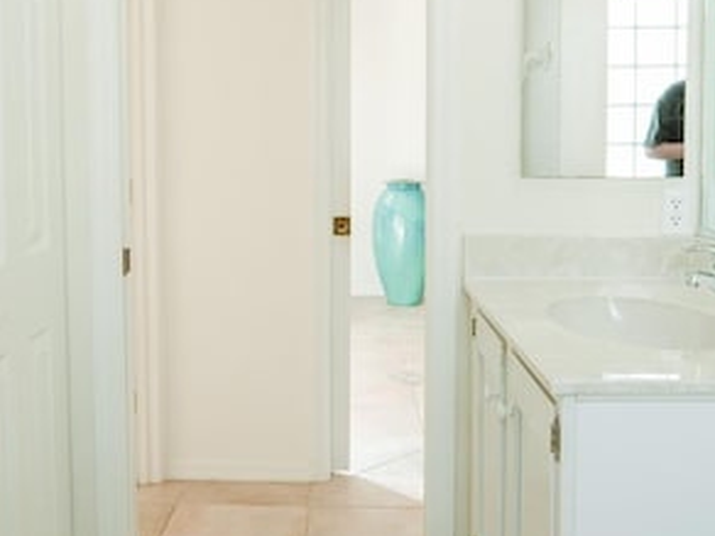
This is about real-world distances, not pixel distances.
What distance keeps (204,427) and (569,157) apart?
1.75 m

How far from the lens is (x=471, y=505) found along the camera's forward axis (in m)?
2.05

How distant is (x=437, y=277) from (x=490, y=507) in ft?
1.80

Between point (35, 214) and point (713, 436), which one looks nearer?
point (713, 436)

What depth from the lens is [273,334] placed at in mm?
2960

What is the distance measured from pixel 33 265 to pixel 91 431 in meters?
0.52

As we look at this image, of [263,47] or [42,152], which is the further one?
[263,47]

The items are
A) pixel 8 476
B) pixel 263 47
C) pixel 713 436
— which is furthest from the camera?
pixel 263 47

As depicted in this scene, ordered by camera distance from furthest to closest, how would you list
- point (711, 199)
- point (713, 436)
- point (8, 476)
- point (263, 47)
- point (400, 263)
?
point (400, 263)
point (263, 47)
point (711, 199)
point (8, 476)
point (713, 436)

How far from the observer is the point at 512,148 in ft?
6.49

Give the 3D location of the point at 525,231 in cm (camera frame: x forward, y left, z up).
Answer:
(200, -42, 10)

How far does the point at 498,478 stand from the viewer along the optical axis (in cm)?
170

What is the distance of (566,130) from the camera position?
199cm

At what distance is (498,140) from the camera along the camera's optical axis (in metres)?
1.97

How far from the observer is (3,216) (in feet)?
5.17

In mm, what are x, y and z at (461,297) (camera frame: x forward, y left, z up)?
(2004, -257, -68)

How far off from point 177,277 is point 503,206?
1412 millimetres

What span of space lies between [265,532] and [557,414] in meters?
1.69

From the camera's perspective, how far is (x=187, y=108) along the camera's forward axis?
2821mm

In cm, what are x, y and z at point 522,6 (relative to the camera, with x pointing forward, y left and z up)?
(192, -41, 65)

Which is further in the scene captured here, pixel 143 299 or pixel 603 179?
pixel 143 299

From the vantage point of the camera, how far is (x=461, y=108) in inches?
76.5

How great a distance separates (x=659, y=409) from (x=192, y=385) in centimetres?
208
